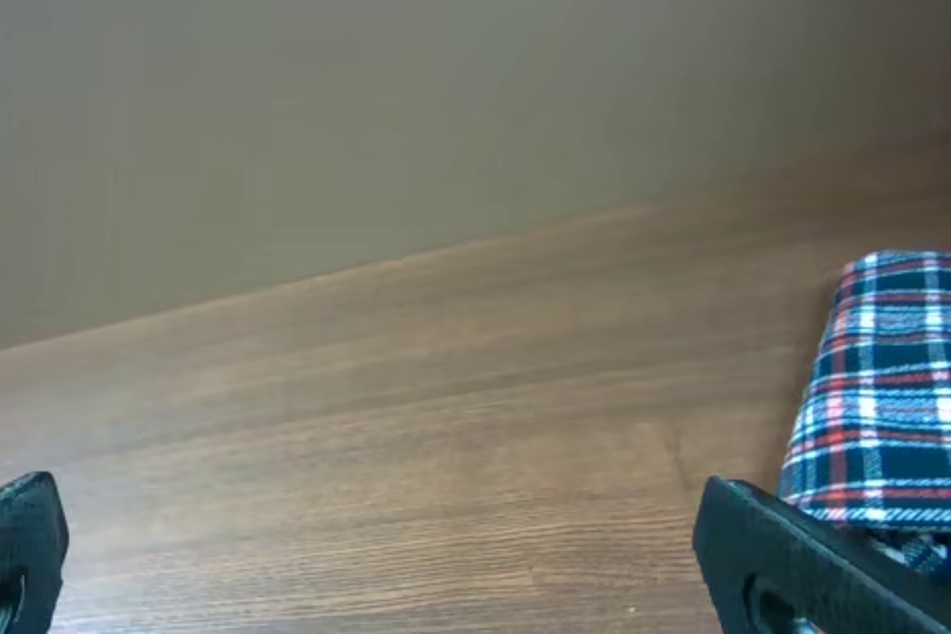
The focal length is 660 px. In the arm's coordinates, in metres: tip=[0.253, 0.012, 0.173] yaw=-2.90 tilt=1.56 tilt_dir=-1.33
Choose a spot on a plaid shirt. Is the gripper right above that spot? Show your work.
Plaid shirt: at (919, 454)
Where the gripper would land: below the picture
Offset right in the picture ≈ 0.166 m
Offset up in the picture ≈ 0.126 m
Picture right, in the arm's axes = (cos(yaw), sin(yaw)) = (cos(-2.90), sin(-2.90)) = (-0.971, -0.239)
Picture up, in the arm's axes = (-sin(yaw), cos(yaw)) = (0.239, -0.971)
Move = offset right × picture right + offset up × picture up = 0.166 × (-0.971, -0.239) + 0.126 × (0.239, -0.971) = (-0.131, -0.162) m
Target = tip + move = (0.253, 0.012) + (-0.131, -0.162) = (0.122, -0.150) m
Distance to move = √((-0.131)² + (-0.162)²) = 0.208 m
Lined up (within 0.02 m)? 0.208 ≥ 0.02, so no
